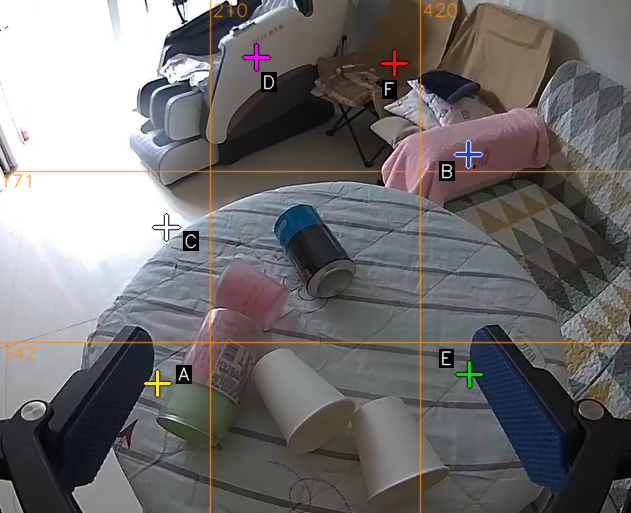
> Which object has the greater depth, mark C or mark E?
Mark C.
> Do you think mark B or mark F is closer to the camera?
Mark B.
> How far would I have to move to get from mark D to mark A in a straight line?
About 64.8 inches.
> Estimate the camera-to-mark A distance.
About 15.3 inches.
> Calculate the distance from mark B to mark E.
About 32.4 inches.
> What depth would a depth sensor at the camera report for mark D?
About 64.0 inches.
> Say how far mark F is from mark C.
About 58.6 inches.
